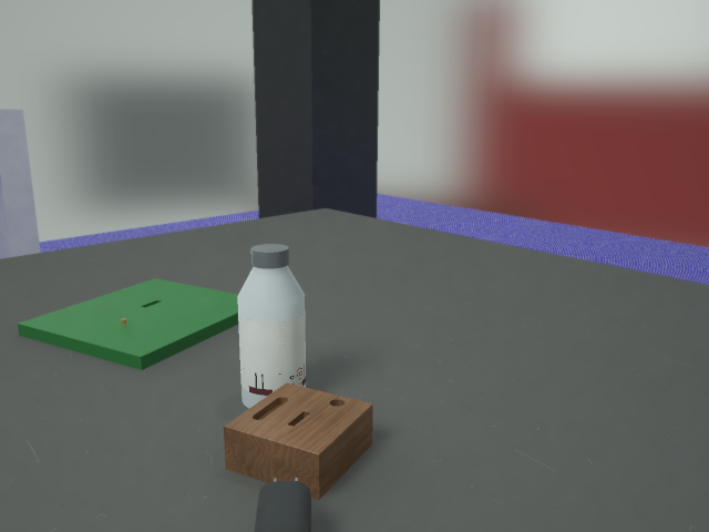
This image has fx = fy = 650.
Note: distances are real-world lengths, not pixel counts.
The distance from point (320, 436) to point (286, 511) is 3.3in.
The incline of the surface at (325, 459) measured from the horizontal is 90°.
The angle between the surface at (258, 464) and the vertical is 0°.
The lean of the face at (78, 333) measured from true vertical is 89°.
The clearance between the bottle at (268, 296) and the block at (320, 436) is 0.6in.
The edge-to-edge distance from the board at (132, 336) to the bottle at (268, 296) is 4.4in.
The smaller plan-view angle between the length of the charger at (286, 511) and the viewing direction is 4°.
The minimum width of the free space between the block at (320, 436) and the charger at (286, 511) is 0.7in.
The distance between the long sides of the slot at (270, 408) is 0.4in.
